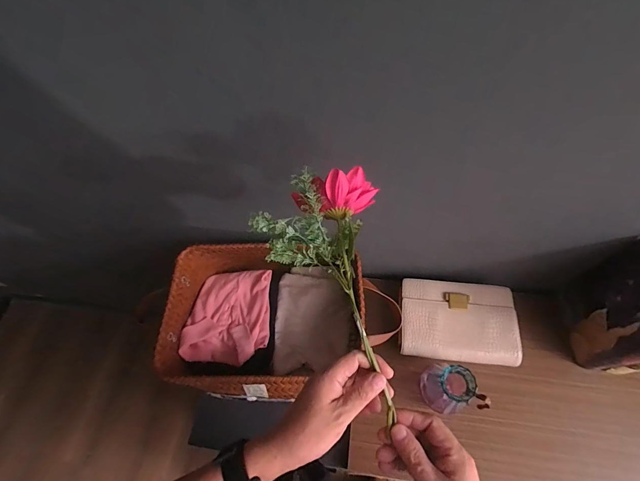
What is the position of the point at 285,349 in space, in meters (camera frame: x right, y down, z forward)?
(-0.072, 0.232, 0.680)

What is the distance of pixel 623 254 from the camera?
1.817 feet

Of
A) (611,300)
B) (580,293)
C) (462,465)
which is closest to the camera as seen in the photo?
(462,465)

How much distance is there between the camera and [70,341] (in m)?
1.342

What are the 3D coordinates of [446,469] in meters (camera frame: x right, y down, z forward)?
(0.122, 0.219, 0.302)

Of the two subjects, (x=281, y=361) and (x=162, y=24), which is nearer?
(x=162, y=24)

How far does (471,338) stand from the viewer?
64.6cm

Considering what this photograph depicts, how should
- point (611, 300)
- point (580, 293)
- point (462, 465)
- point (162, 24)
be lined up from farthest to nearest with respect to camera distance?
point (580, 293) → point (611, 300) → point (162, 24) → point (462, 465)

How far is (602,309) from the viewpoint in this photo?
0.602 metres

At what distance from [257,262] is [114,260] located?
770mm

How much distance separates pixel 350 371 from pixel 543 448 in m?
0.559

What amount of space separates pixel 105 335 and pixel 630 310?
1698 millimetres

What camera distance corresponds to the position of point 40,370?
130.6cm

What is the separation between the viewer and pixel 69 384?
133.7 centimetres

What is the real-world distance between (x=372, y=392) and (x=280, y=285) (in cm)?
46.6

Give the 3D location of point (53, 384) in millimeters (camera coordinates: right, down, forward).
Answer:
(-1076, 583, 1320)

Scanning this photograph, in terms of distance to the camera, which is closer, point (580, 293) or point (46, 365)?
point (580, 293)

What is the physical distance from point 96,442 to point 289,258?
1453 mm

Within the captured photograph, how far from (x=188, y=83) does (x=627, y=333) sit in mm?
831

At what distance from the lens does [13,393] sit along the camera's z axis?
50.47 inches

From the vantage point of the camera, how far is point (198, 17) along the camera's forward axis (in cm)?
40.8

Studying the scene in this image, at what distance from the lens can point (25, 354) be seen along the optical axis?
1294 millimetres
